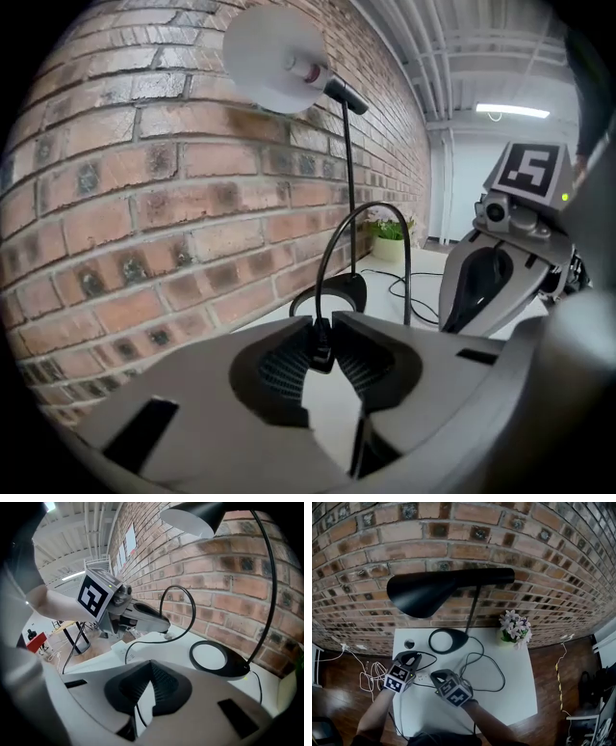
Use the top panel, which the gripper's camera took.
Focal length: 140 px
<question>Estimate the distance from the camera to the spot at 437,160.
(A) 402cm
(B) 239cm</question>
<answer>B</answer>
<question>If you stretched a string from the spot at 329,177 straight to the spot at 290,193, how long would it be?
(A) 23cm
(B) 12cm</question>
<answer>B</answer>
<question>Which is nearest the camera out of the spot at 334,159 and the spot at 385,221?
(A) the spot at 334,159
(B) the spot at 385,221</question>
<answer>A</answer>
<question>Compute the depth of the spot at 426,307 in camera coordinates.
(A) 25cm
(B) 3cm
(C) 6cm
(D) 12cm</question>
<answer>A</answer>
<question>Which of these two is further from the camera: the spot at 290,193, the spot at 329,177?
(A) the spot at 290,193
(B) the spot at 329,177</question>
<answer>B</answer>
